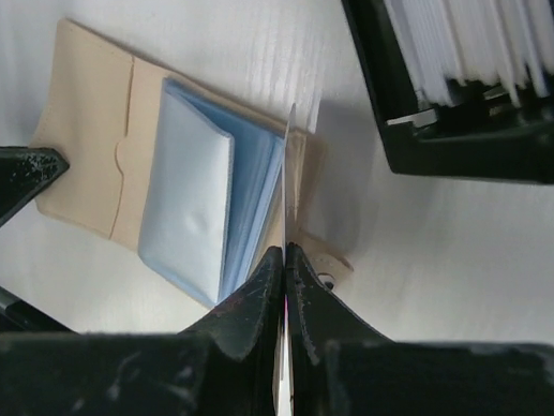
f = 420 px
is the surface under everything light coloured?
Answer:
yes, it's pale
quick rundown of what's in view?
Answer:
A tan cardboard-like piece with folded light blue material on it, a black holder with white sheets or slats, a thin strip in dark gripper fingers, and other dark parts at the left edge, all on a pale surface.
Compute the depth of the point at x=194, y=190 in camera coordinates.
Answer:
about 199 mm
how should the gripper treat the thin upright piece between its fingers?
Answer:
gently, so it doesn't bend
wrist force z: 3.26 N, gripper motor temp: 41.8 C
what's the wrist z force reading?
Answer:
3.26 N
